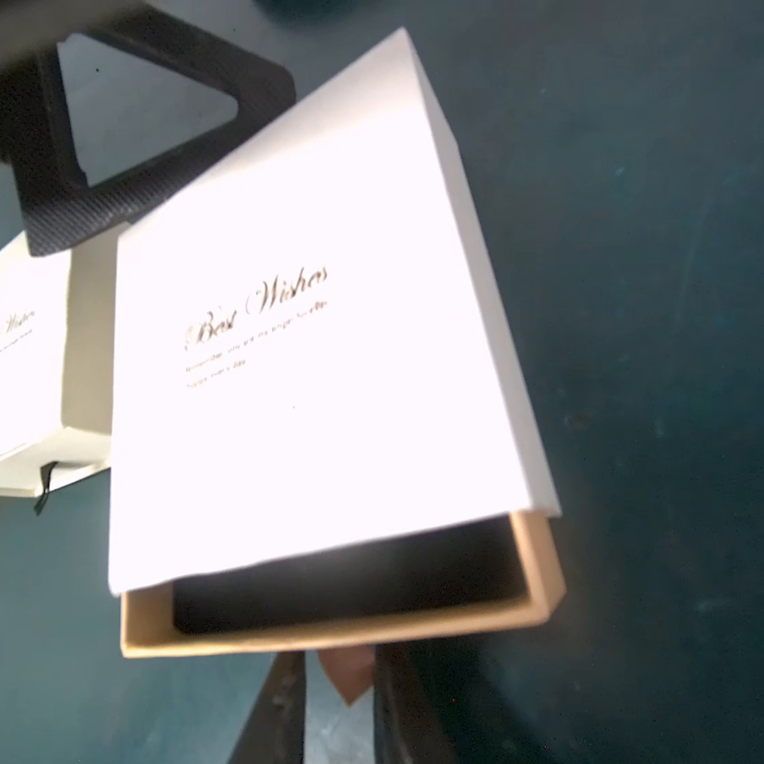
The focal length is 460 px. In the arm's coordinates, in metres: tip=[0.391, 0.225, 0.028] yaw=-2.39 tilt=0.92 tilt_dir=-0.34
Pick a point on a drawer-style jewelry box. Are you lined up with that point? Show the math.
Drawer-style jewelry box: pixel (299, 356)
Going straight down, the gripper lands at: (347, 673)
Offset right in the image: about 0.002 m
Offset up in the image: about 0.057 m
Image right, in the arm's axes = (cos(yaw), sin(yaw)) = (cos(-2.39), sin(-2.39)) = (-0.731, -0.683)
Image up, in the arm's axes = (-sin(yaw), cos(yaw)) = (0.683, -0.731)
Move = offset right * image right + offset up * image up = 0.002 * (-0.731, -0.683) + 0.057 * (0.683, -0.731) = (0.037, -0.043) m
Target = tip + move = (0.391, 0.225) + (0.037, -0.043) = (0.428, 0.182) m
Length of the move = sqrt(0.037^2 + (-0.043)^2) = 0.057 m
Lined up (within 0.02 m)? 0.057 >= 0.02, so no
